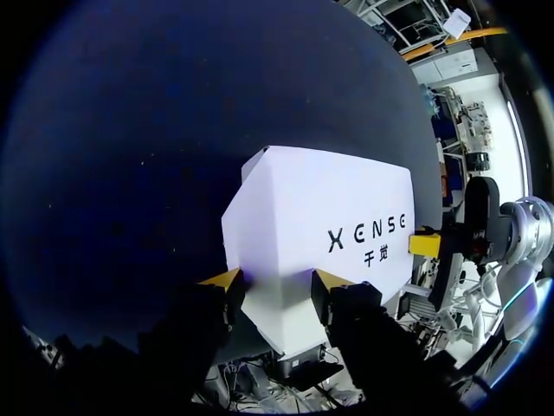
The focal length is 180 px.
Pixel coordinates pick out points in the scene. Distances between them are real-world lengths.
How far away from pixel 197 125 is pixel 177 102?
0.03 metres

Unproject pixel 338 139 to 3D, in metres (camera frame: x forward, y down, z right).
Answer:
(0.179, -0.068, 0.064)

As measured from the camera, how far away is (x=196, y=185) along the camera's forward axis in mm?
116

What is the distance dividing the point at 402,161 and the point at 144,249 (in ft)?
1.16

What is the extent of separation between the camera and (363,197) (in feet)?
0.42

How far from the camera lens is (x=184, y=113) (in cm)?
11.0

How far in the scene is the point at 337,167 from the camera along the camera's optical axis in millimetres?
115

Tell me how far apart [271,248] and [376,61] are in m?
0.42

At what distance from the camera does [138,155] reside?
0.10 m

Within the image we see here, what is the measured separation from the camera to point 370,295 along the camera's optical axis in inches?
2.43

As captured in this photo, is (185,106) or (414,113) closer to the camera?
(185,106)

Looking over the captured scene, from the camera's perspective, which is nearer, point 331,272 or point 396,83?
point 331,272

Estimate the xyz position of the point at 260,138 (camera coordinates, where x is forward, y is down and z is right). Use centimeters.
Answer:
(13.8, -5.2, -1.4)

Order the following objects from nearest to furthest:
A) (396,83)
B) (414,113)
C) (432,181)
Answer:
(396,83)
(414,113)
(432,181)

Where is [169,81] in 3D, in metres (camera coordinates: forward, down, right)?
(0.102, -0.097, -0.087)

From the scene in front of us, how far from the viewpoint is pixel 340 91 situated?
0.612ft

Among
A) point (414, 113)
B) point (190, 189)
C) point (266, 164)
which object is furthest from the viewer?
point (414, 113)

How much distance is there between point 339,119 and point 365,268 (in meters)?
0.16

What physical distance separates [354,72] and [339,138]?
0.467ft

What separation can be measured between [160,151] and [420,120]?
1.878 feet

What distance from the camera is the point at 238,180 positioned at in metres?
0.13

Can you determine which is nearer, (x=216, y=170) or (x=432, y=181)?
(x=216, y=170)

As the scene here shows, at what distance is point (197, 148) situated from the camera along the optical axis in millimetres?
116
